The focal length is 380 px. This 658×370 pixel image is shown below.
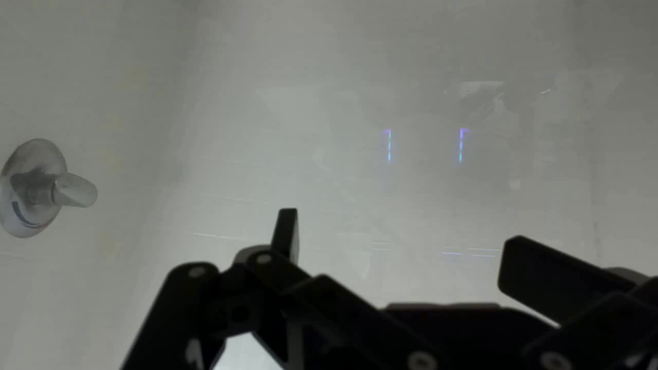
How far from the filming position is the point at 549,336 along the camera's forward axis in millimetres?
79

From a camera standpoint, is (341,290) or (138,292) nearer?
(341,290)

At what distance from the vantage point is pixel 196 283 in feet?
0.335

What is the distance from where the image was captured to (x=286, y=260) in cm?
11.5

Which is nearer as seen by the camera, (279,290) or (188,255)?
(279,290)

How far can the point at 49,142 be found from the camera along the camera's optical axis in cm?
68.4

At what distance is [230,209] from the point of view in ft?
3.260

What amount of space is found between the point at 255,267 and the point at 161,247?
0.981 m

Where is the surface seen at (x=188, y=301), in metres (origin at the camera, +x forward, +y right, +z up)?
(0.095, -0.036, -0.029)

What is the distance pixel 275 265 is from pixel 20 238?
0.769 metres

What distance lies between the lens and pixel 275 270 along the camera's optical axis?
4.33 inches

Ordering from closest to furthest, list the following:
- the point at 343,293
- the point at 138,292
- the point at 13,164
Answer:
the point at 343,293 < the point at 13,164 < the point at 138,292

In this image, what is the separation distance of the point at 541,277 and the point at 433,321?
65 mm

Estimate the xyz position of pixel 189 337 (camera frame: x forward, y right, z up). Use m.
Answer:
(0.084, -0.032, -0.034)

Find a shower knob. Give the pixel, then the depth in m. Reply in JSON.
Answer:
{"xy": [72, 190], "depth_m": 0.632}

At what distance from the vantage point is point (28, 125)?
635 millimetres

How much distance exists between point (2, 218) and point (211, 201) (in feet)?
1.447

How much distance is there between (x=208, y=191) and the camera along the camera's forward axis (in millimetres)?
1003
